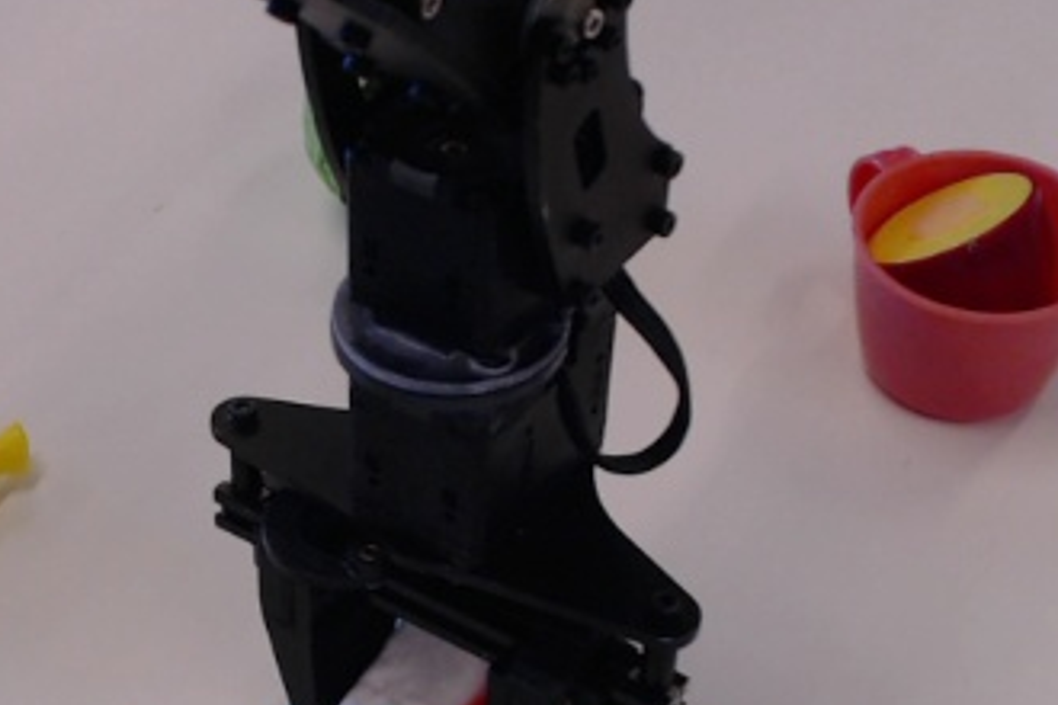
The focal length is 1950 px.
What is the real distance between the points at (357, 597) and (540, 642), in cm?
5.5
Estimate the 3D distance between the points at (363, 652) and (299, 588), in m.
0.039
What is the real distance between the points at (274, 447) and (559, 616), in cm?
6.3
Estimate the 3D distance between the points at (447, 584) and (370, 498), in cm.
2.8
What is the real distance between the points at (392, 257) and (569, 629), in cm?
7.9
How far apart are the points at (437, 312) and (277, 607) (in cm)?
9.1
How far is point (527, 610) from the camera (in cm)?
36.2
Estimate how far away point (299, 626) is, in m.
0.379
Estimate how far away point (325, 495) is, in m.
0.359
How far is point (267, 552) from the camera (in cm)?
37.2
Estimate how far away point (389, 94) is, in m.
0.321
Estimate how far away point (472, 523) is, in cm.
33.8
